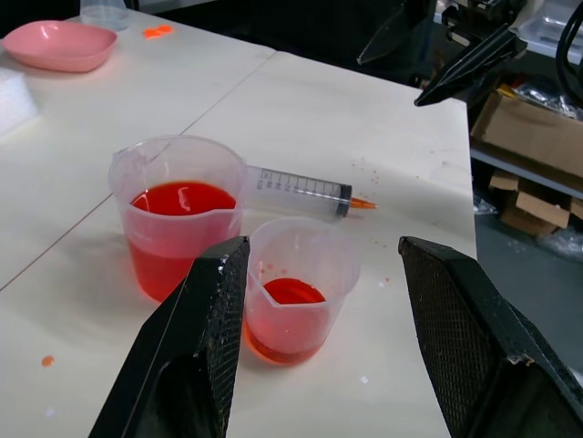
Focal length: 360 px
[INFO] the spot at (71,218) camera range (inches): 13.5
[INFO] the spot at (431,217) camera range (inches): 16.7
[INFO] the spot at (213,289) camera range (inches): 2.7
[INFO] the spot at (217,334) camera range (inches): 2.6
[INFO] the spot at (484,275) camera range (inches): 2.9
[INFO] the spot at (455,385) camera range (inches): 2.8
